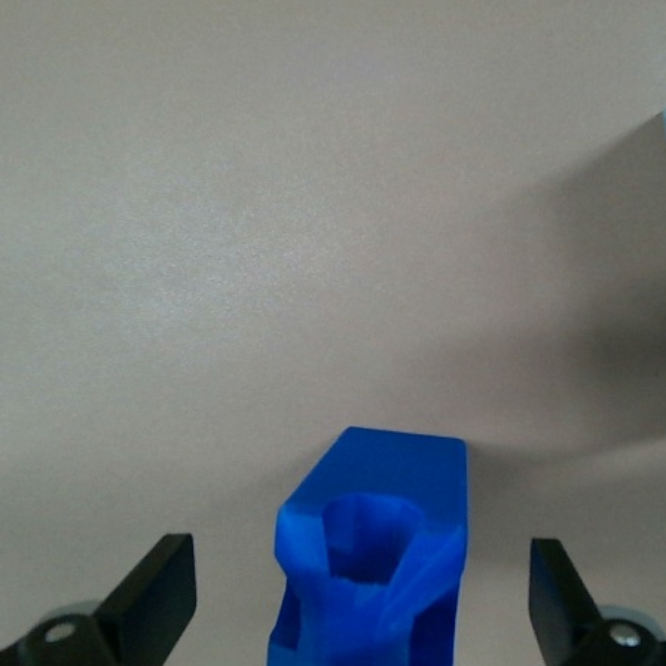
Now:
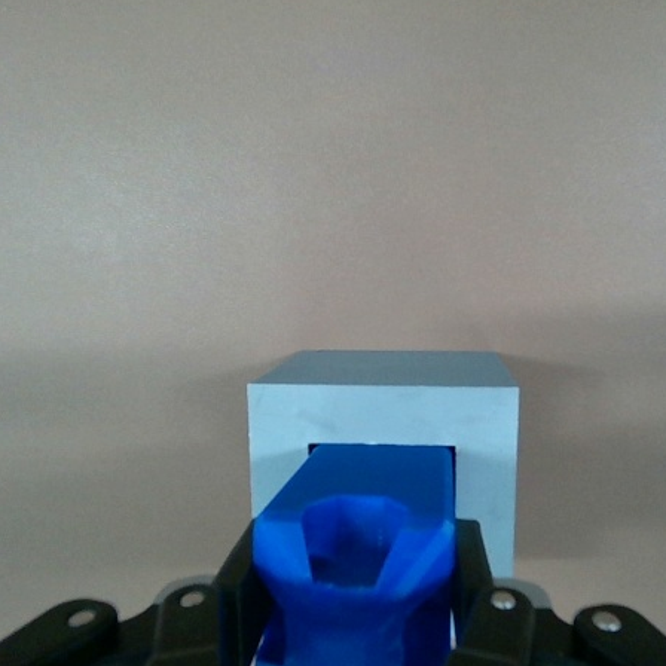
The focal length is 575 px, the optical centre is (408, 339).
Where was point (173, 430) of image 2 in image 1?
[496, 229]
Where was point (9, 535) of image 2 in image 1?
[293, 430]
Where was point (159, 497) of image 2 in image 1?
[491, 329]
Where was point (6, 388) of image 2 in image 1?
[264, 226]
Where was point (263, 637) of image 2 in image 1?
on the gripper
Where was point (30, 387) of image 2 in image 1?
[295, 216]
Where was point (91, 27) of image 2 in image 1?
out of view
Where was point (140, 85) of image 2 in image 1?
out of view
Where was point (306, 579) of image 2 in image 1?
moved
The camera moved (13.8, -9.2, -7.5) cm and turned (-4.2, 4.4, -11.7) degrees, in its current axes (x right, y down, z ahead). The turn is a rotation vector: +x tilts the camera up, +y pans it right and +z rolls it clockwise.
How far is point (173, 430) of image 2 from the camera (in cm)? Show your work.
Same point in image 1: (496, 229)
Lens distortion: small
Corrected for the turn = (496, 229) rotated by (4.2, -4.4, 11.7) degrees = (477, 202)
Shift in x = 477 - 173 = 304 px
Pixels from centre = 477 - 408 = 69 px
Depth = (focal length * move right - pixels from centre * move ahead) / shift = (575 * 13.8 - 69 * (-7.5)) / 304 = (7935 - (-517.5)) / 304 = 8452.5 / 304 = 27.8 cm
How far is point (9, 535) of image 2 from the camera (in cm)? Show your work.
Same point in image 1: (293, 430)
Lens distortion: small
Corrected for the turn = (293, 430) rotated by (4.2, -4.4, 11.7) degrees = (235, 359)
Shift in x = 235 - 9 = 226 px
Pixels from centre = 235 - 408 = -173 px
Depth = (focal length * move right - pixels from centre * move ahead) / shift = (575 * 13.8 - (-173) * (-7.5)) / 226 = (7935 - 1297.5) / 226 = 6637.5 / 226 = 29.4 cm
